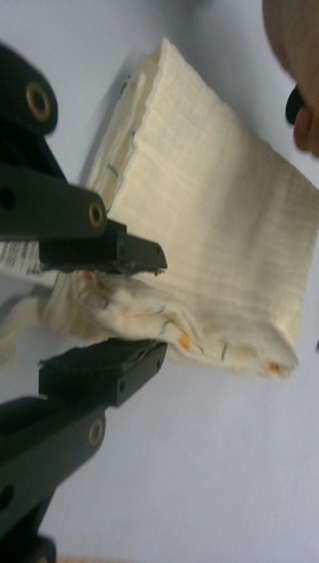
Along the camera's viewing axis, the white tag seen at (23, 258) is 10.0 centimetres out.
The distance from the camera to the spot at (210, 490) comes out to 15.8 centimetres.
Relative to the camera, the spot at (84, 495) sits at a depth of 12.2 centimetres.
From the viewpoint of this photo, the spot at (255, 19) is 22.0 centimetres away.
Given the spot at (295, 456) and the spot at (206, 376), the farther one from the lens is the spot at (295, 456).
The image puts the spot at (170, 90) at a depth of 14.5 centimetres.
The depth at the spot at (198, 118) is 15.7 centimetres.
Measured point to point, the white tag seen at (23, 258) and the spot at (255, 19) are 25.8 centimetres apart.
